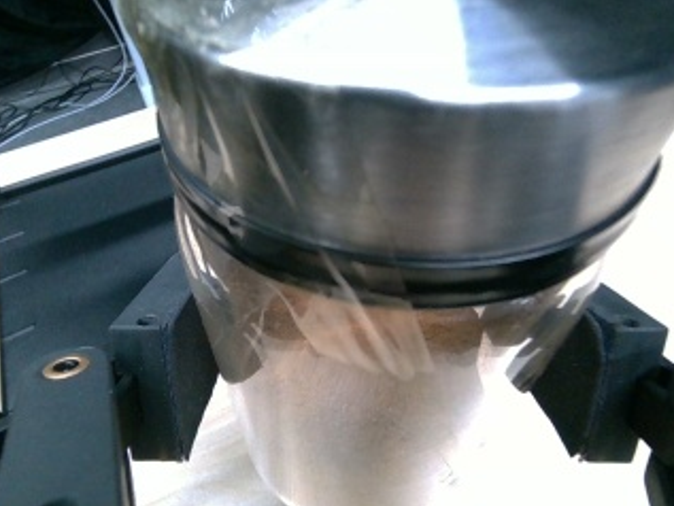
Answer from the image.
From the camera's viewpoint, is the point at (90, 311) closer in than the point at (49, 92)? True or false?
True.
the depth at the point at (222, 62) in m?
0.04 metres.
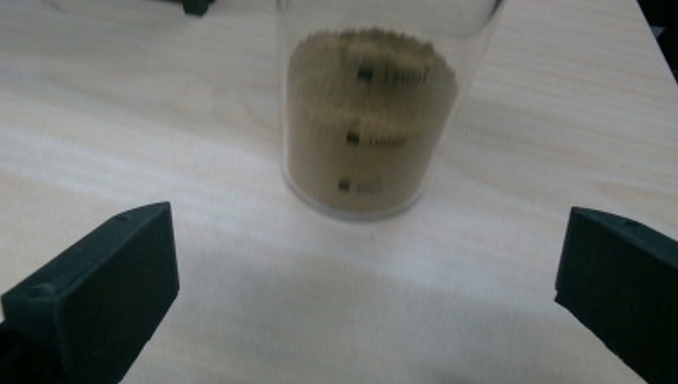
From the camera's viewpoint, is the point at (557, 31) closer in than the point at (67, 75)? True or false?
False.
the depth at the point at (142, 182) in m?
0.15 metres.
